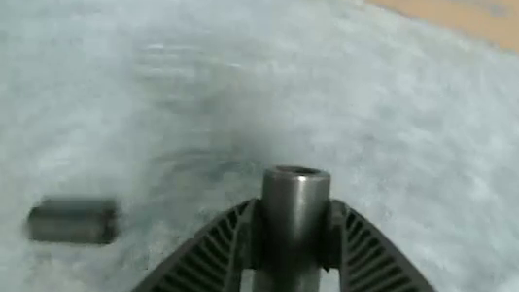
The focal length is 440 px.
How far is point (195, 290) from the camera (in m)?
0.088
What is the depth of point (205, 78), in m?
0.224
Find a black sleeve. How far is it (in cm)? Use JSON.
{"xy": [294, 189], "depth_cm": 11.0}
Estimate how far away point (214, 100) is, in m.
0.218
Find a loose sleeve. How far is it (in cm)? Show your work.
Position in the image: (73, 222)
Opposite edges: (26, 221), (117, 221)
Size in pixels = 117 - 26 = 91 px
True size ~ 4.0 cm
Depth = focal length * true size / size in pixels = 440 * 4.0 / 91 = 19.3 cm
